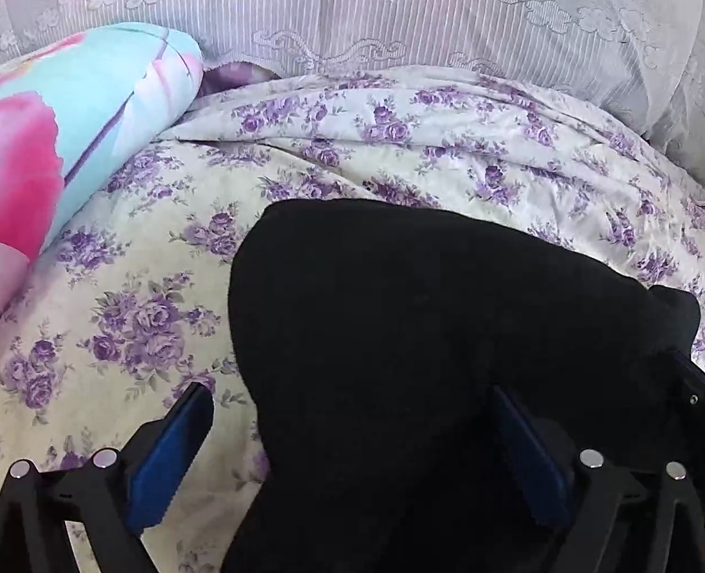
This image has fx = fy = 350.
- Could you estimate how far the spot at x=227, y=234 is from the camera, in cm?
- 22.9 cm
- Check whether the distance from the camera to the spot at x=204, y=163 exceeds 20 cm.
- Yep
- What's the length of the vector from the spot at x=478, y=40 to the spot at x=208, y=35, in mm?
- 297 mm
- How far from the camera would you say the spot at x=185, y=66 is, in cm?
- 27.6 cm
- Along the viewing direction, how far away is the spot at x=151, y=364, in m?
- 0.156 m
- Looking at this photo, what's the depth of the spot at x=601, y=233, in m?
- 0.279 m
